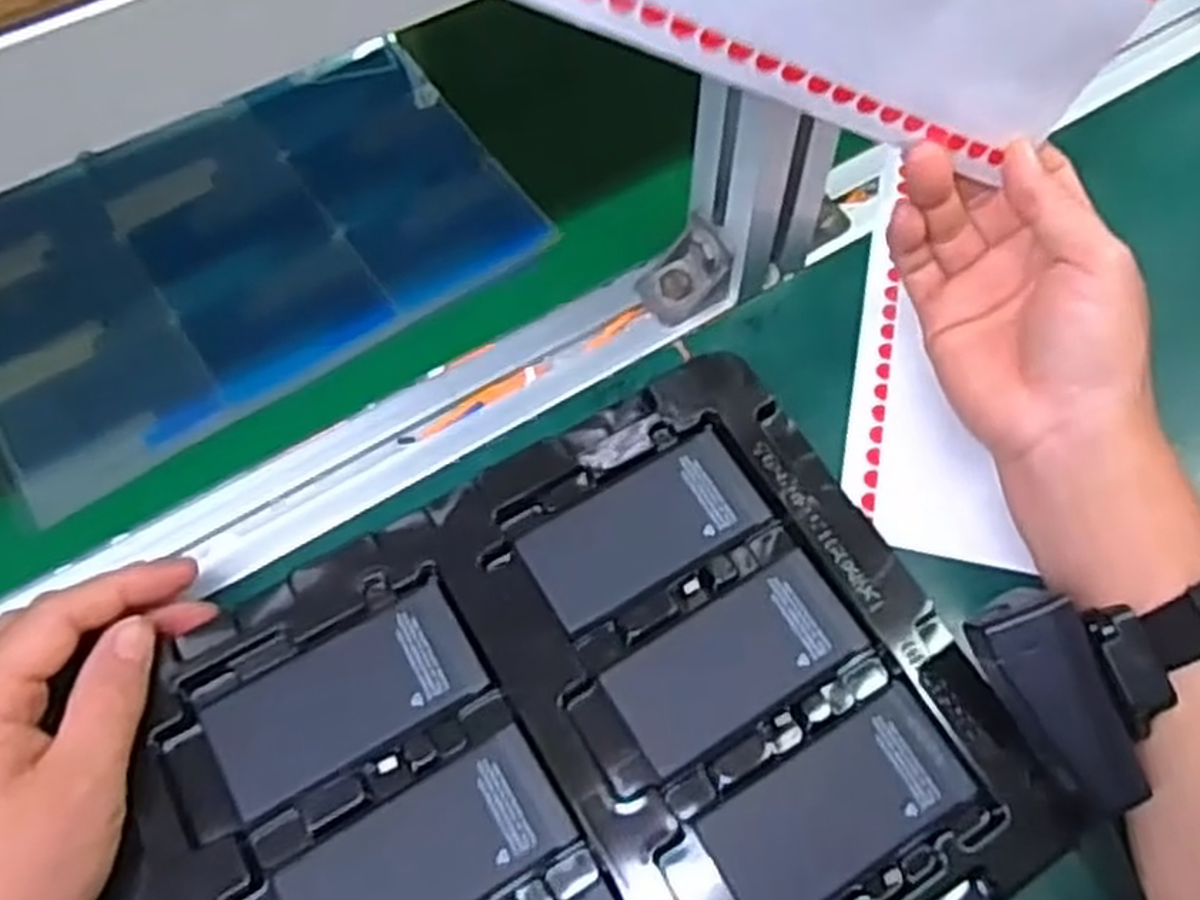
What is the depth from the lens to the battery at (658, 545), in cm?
39.1
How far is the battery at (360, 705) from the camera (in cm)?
35.7
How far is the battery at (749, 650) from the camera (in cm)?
36.9
